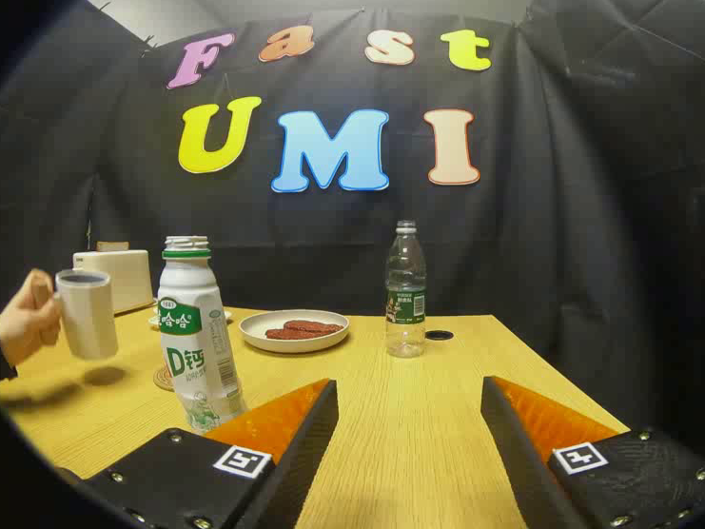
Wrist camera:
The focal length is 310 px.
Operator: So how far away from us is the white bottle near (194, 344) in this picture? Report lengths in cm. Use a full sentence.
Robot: From where the picture was taken, the white bottle near (194, 344) is about 19 centimetres away.
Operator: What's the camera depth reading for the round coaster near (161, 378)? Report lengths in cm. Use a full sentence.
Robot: The distance between the lens and the round coaster near (161, 378) is 32 centimetres.
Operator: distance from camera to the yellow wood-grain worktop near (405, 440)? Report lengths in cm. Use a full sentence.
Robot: Seen from the camera, the yellow wood-grain worktop near (405, 440) lies at a depth of 22 centimetres.
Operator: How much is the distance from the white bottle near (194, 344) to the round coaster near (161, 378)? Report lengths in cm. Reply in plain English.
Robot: Straight-line distance, the white bottle near (194, 344) to the round coaster near (161, 378): 22 centimetres.
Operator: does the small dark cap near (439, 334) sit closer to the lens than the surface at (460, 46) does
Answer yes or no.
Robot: Yes
